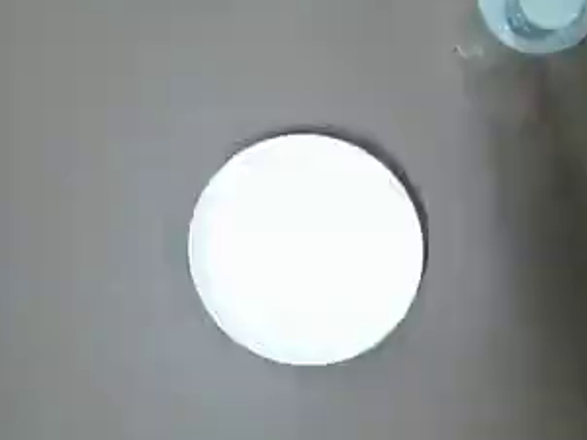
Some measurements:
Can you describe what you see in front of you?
I'm looking at a plain grey surface with a bright white round object, which looks like a plate, near the middle. In the top right corner, part of a clear, bluish object with a rounded edge is visible. The right side of the surface is darker, as if in shadow.

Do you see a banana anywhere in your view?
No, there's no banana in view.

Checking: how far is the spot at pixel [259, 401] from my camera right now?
65.6 centimetres

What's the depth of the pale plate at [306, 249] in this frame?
61.1 centimetres

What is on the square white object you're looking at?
It's round, not square, and nothing can be seen on it.

